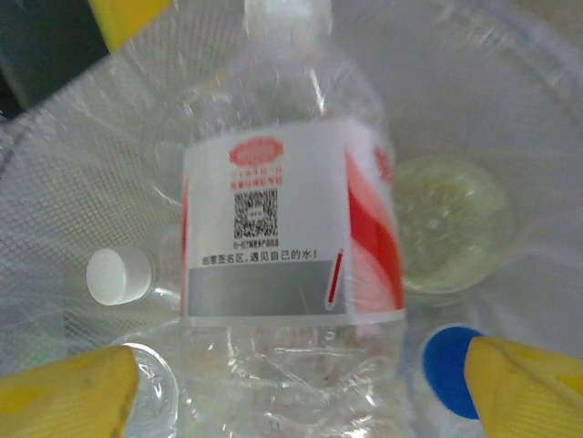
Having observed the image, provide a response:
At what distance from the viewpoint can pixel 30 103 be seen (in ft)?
0.393

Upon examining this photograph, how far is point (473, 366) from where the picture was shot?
9.0 cm

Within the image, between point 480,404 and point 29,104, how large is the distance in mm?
165

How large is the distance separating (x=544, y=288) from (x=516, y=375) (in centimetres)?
11.4

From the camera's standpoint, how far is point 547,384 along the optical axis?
0.065m

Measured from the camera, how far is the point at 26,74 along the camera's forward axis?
0.376 feet

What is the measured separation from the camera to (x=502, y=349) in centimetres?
8.0

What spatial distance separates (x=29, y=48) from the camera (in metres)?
0.112

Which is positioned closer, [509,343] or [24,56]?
[509,343]

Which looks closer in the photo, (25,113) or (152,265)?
(25,113)

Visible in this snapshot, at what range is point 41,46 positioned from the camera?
0.114 m

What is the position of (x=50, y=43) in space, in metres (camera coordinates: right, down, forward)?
(-0.080, -0.058, 0.115)

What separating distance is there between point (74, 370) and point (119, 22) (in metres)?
0.111

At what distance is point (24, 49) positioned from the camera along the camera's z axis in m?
0.112

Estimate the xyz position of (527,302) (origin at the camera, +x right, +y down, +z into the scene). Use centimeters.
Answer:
(11.1, 3.9, 16.7)

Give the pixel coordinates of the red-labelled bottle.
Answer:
[291, 228]

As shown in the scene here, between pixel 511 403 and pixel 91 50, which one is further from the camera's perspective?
pixel 91 50
